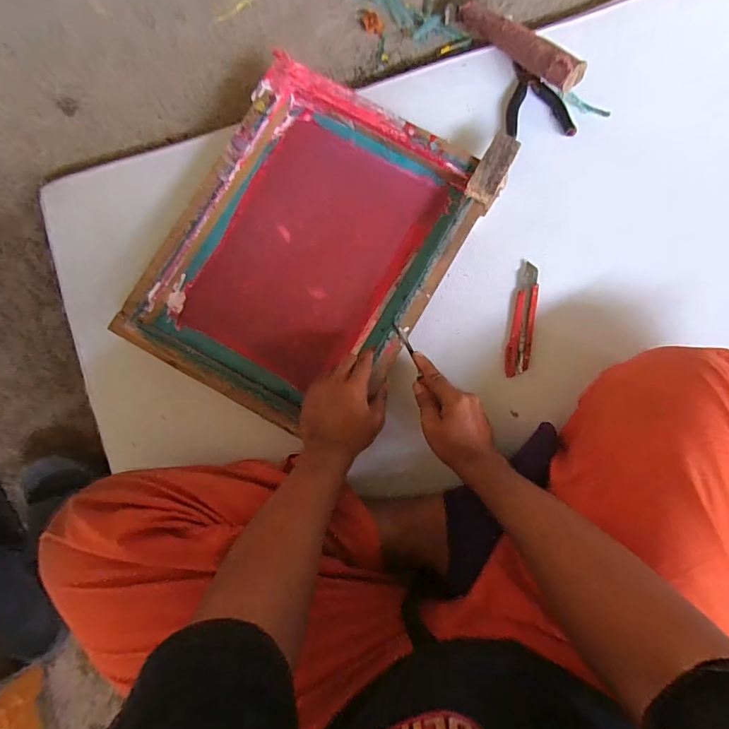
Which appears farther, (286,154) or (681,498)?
(286,154)

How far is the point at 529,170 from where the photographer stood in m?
0.59

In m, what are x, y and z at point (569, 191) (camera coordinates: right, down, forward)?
(0.301, -0.255, 0.600)

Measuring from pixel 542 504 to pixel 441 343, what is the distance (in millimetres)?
238

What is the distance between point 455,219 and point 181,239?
1.225ft

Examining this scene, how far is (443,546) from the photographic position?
0.50m

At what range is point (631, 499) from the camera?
0.42 metres

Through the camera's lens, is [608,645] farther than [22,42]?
No

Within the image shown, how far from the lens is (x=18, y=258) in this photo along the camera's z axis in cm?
62.1

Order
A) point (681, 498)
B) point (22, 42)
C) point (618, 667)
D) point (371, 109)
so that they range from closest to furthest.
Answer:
point (618, 667) < point (681, 498) < point (371, 109) < point (22, 42)

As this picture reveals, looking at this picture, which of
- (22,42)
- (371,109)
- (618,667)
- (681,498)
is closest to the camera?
(618,667)

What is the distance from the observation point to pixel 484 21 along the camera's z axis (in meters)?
0.58

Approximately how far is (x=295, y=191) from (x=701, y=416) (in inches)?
22.29

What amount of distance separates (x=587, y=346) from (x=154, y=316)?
597 mm

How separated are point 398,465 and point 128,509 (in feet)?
1.00

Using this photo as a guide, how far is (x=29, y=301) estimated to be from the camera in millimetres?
628

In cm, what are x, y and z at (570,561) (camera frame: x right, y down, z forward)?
(18.7, 17.7, 38.5)

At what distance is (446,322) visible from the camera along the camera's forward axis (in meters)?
0.58

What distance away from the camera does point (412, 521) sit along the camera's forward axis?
0.52m

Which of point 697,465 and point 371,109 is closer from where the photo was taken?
point 697,465

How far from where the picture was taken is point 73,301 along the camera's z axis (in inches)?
23.36

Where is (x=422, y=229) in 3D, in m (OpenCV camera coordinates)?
(0.083, -0.194, 0.587)

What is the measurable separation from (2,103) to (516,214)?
0.79 metres
